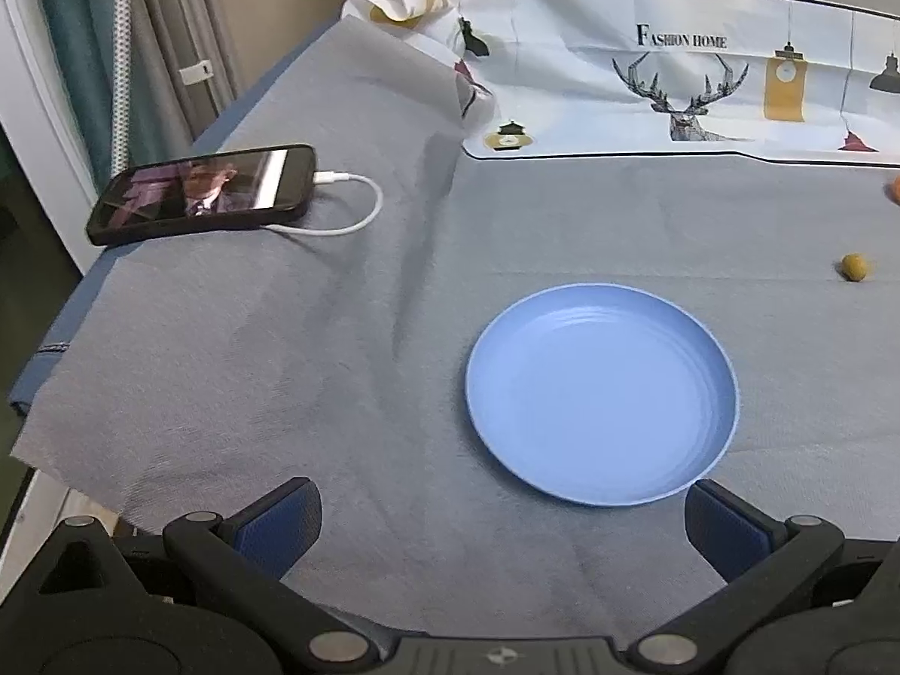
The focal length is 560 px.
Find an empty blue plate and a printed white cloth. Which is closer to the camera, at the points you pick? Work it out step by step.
Empty blue plate: pixel (602, 395), depth ≈ 41.7 cm
Printed white cloth: pixel (711, 78), depth ≈ 66.9 cm
Depths: 41.7 < 66.9
Closer: empty blue plate
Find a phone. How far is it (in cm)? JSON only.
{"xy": [202, 195], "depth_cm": 31.7}
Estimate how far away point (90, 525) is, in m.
0.08
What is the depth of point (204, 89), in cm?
69.9
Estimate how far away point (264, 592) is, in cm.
7.0
